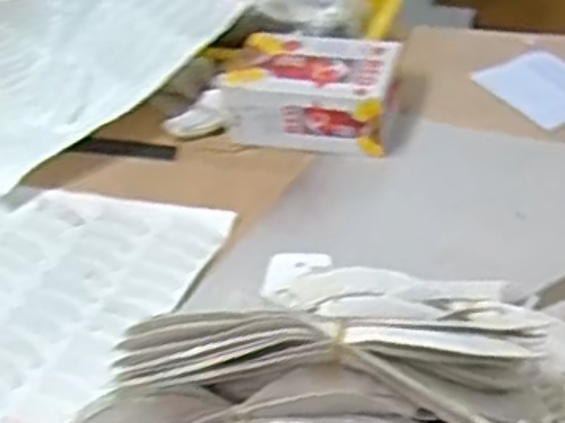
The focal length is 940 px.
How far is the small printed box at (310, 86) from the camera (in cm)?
92.2
